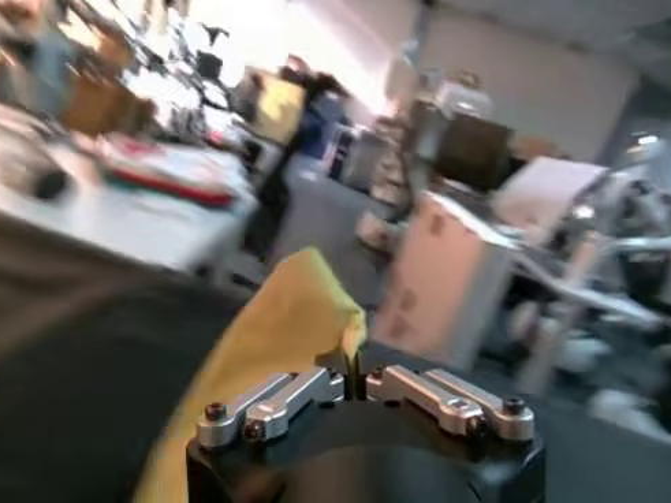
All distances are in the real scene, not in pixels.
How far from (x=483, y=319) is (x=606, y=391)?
1.356m

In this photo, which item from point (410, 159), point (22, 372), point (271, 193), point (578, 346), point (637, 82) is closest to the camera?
point (22, 372)

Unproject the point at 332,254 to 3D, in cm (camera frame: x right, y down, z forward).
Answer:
(-2.3, 2.7, 358.1)

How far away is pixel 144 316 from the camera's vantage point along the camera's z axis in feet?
1.742

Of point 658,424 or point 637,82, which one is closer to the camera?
point 658,424

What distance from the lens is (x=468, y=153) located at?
2227 mm

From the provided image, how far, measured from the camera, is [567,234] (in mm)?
3091

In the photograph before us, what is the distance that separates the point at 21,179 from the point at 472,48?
26.037ft

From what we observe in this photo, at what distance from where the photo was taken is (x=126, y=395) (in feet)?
1.346

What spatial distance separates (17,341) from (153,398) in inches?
5.66

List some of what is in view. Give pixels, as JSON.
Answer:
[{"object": "shirt", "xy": [286, 327]}]

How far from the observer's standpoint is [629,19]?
5.924 metres

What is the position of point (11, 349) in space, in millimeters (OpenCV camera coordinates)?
(-302, 91, 412)

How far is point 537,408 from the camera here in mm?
648

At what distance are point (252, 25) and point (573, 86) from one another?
539.4cm

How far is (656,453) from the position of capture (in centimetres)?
64.3

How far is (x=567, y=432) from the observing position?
2.012ft

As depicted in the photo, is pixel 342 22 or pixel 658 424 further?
pixel 342 22
